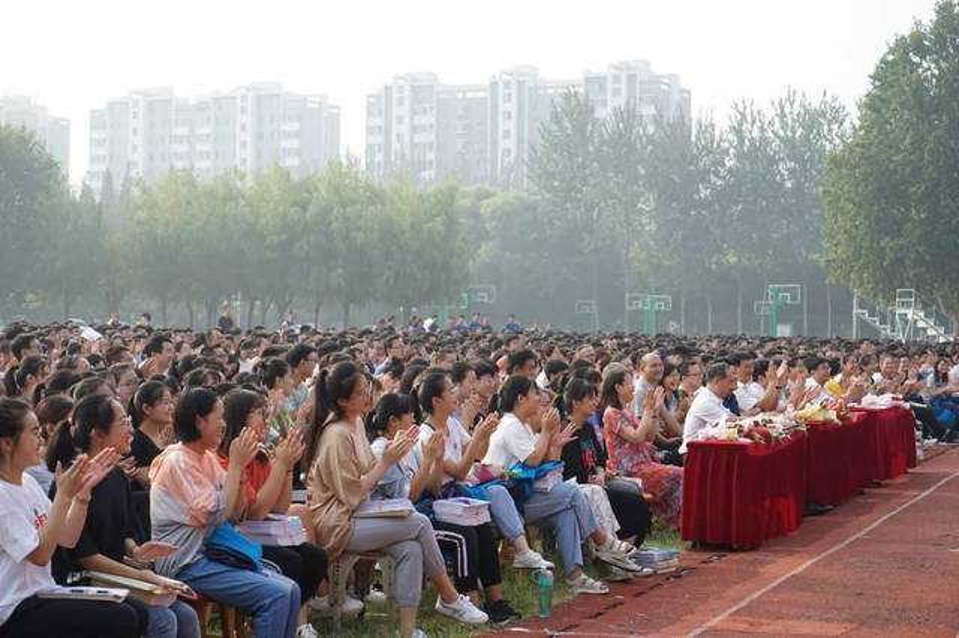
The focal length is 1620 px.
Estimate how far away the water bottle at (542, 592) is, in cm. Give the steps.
Opposite edges: (544, 568), (544, 617)
True span ≈ 29.3 cm
Span in the image = 617 - 568 = 49 px
Depth = focal length × true span / span in the image = 1620 × 29.3 / 49 = 968.7 cm
